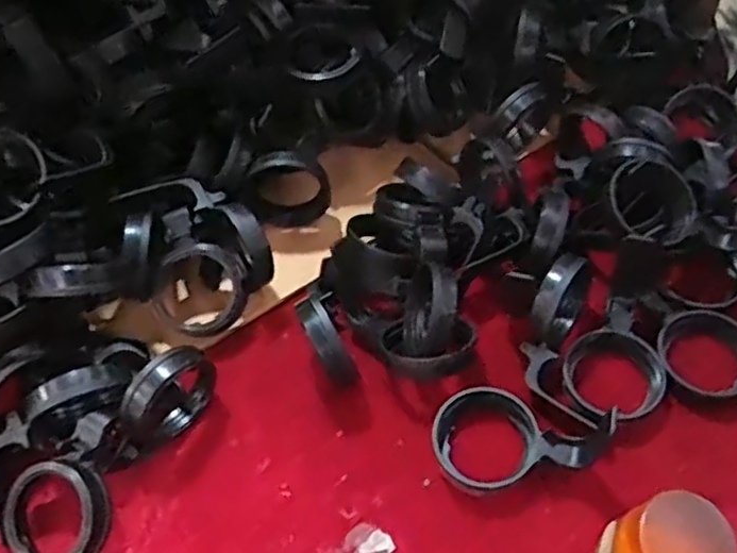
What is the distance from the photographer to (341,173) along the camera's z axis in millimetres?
653

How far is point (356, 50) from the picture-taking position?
2.081ft

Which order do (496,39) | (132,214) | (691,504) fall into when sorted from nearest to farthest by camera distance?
(691,504) < (132,214) < (496,39)

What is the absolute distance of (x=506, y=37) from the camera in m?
0.634

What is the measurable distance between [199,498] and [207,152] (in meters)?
0.266

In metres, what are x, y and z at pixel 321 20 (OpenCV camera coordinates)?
(-0.041, -0.226, 0.641)

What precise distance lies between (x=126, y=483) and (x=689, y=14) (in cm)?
70.2

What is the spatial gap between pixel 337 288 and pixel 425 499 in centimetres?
17.0

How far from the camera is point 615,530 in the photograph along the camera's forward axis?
393 millimetres

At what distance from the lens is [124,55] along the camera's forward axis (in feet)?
1.914

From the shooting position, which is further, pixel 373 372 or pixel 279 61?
pixel 279 61

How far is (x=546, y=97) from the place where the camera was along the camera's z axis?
63.1cm

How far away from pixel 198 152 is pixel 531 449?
343 millimetres

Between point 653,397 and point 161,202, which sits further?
point 161,202

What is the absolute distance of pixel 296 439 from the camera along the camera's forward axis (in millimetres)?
522

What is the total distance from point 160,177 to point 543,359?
326 millimetres

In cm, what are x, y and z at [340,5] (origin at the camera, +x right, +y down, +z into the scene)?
(-2.5, -24.5, 65.3)

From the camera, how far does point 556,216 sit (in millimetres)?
539

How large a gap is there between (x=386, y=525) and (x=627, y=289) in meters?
0.248

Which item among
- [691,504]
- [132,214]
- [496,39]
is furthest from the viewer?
[496,39]

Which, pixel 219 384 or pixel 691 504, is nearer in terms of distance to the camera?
pixel 691 504

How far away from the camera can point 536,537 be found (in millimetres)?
457

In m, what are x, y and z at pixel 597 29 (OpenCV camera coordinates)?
(0.214, -0.231, 0.661)
